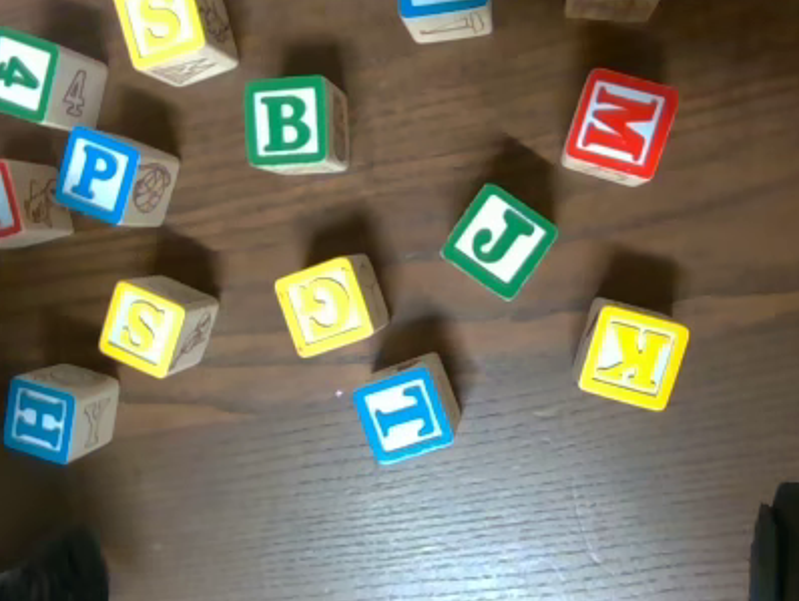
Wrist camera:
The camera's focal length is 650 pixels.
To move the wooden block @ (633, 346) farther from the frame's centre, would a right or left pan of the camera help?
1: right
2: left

2

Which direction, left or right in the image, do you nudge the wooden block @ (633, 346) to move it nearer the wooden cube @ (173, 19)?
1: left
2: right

1

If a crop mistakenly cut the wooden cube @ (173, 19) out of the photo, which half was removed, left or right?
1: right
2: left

2

